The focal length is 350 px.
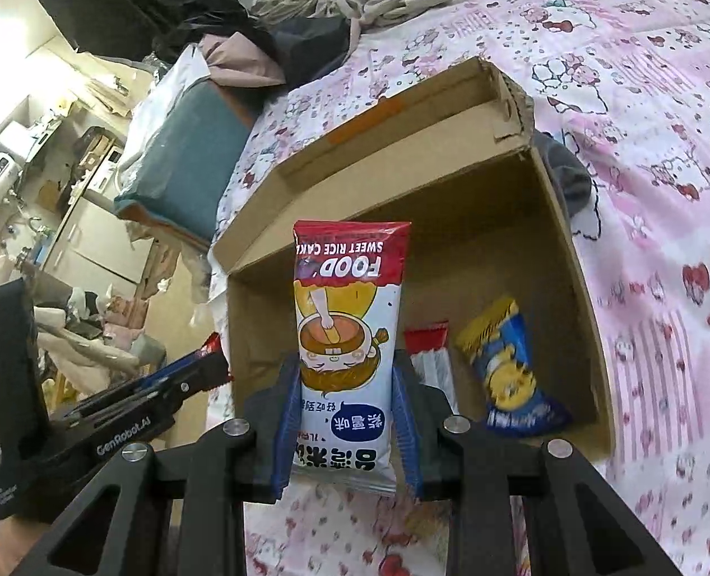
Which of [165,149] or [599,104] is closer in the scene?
[599,104]

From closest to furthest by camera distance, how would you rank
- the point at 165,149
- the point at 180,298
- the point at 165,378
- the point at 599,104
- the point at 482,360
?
the point at 165,378 < the point at 482,360 < the point at 599,104 < the point at 165,149 < the point at 180,298

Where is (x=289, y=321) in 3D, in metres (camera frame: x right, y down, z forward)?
(-0.070, 0.037, 0.368)

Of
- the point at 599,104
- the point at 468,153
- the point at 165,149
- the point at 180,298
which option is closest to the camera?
the point at 468,153

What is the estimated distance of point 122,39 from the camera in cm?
80.3

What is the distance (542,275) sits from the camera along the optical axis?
247 mm

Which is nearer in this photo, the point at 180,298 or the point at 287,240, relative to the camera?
the point at 287,240

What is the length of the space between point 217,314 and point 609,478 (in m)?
0.593

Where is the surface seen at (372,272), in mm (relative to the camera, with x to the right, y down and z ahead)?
(6, -5, 112)

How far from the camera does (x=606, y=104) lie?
0.868 ft

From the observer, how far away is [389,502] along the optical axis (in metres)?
0.270

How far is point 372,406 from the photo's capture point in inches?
4.34

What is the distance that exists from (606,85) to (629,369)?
317 millimetres

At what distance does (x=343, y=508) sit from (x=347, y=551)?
4.7 centimetres

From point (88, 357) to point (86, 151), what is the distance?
2085 mm

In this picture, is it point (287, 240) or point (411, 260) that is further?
point (411, 260)

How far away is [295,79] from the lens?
2.522 ft

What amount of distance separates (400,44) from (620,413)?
77.5 cm

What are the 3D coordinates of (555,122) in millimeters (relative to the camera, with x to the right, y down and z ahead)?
(220, -177, 298)

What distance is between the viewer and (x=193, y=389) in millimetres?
184

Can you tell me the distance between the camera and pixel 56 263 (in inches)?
69.28

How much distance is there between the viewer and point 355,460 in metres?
0.109

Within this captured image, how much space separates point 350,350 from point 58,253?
8.923 ft
